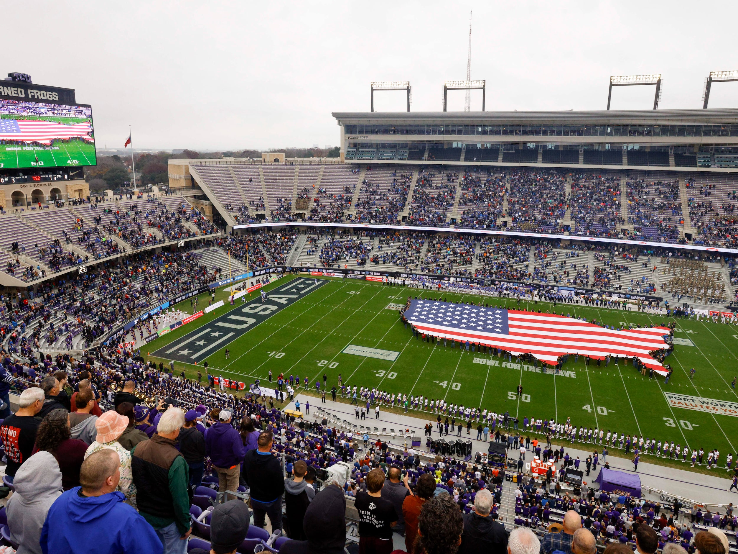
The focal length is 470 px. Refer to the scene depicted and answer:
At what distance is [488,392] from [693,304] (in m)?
25.6

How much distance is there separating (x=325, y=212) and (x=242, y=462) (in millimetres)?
51765

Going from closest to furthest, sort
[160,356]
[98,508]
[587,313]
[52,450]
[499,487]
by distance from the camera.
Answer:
[98,508] < [52,450] < [499,487] < [160,356] < [587,313]

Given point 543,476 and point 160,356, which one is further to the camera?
point 160,356

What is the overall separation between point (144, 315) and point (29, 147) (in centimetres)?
1782

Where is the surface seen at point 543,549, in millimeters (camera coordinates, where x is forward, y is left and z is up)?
(6285, -2352, -3657)

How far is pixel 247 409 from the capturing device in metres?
22.1

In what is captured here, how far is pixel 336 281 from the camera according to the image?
47.5 metres

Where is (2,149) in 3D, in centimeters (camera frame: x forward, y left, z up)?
(3707, 2840, 991)

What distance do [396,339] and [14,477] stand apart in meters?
29.0

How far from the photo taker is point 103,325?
3216cm

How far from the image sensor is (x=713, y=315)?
37.4m

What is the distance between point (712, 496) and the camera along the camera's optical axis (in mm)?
17962

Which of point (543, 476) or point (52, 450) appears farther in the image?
point (543, 476)

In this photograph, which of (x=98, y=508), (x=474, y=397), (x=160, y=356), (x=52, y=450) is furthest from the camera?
(x=160, y=356)

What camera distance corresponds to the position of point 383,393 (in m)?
24.9

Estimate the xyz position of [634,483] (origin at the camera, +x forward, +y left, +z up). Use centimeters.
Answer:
(1728, -987, -768)

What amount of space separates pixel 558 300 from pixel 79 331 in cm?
3680

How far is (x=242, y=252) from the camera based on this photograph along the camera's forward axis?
167 ft

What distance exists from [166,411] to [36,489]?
1264 mm

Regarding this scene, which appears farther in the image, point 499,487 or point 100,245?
point 100,245

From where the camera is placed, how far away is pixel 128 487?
202 inches

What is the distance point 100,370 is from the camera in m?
23.2
